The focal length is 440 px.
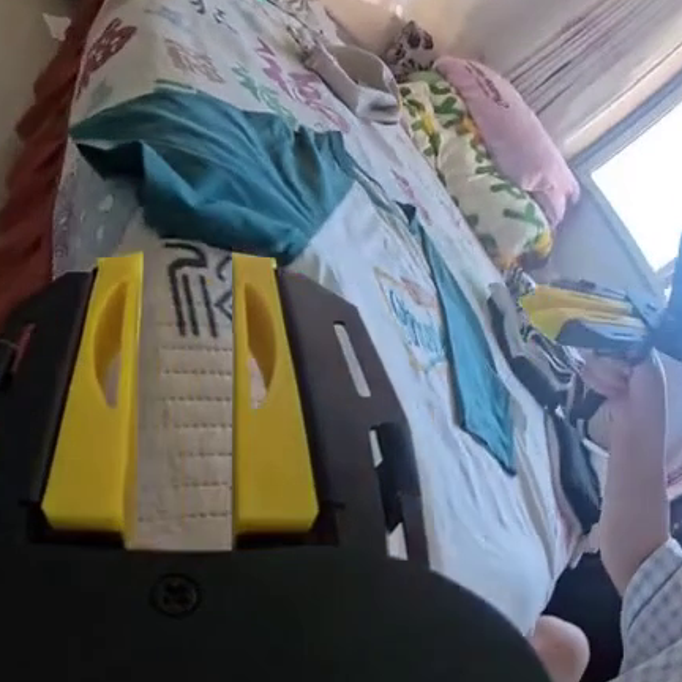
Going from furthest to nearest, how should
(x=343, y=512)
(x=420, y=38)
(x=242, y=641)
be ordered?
(x=420, y=38) > (x=343, y=512) > (x=242, y=641)

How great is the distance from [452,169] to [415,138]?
185mm

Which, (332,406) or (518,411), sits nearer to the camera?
(332,406)

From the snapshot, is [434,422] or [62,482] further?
[434,422]

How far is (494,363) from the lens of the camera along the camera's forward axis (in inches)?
29.32

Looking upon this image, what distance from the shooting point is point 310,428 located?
0.265 feet

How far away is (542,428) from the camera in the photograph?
90.6cm

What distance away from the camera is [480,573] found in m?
0.366

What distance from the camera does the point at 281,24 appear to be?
0.901m

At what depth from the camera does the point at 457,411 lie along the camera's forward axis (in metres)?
0.490

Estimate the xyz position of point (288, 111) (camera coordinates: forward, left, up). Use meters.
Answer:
(0.524, 0.056, 0.294)

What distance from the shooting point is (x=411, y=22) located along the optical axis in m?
1.903

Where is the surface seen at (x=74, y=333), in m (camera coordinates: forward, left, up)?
(0.080, 0.054, 0.000)

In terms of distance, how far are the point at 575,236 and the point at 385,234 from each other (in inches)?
69.11

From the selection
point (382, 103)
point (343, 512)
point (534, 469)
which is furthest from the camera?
point (382, 103)

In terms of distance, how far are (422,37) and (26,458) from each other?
95.79 inches

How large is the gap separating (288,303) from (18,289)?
16.54 inches

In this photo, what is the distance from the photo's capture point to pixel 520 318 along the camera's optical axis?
35.87 inches

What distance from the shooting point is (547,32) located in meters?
1.981

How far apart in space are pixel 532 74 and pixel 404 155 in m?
1.552

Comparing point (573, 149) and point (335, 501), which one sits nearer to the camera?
point (335, 501)

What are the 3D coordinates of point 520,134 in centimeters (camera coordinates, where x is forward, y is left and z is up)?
(170.1, -79.5, 79.0)

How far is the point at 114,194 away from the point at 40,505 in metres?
0.284
